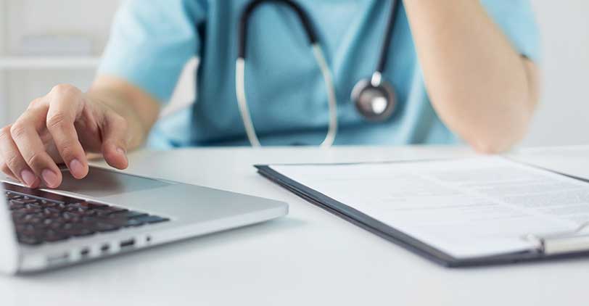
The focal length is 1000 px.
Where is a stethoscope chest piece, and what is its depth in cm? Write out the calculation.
Location: (374, 98)
Opposite edges: (362, 80), (387, 118)
Apparent size = sqrt((387 - 362)^2 + (118 - 80)^2) = 45 px
Physical size: about 5.2 cm
Distance = focal length * physical size / apparent size = 1000 * 5.2 / 45 = 115.6 cm
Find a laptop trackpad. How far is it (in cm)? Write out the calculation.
Location: (106, 183)
Opposite edges: (62, 184), (170, 184)
Apparent size = 170 - 62 = 108 px
Physical size: about 7.7 cm
Distance = focal length * physical size / apparent size = 1000 * 7.7 / 108 = 71.3 cm
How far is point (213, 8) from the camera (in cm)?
118.1
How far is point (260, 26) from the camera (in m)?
1.194
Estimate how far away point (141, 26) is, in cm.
116.7
